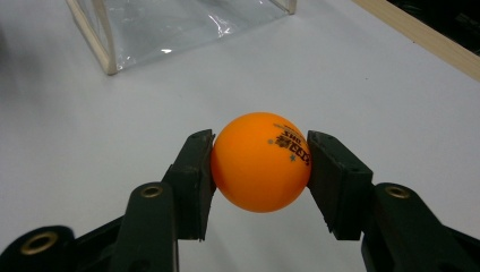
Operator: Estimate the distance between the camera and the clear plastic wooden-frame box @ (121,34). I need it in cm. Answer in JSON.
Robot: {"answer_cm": 28.0}
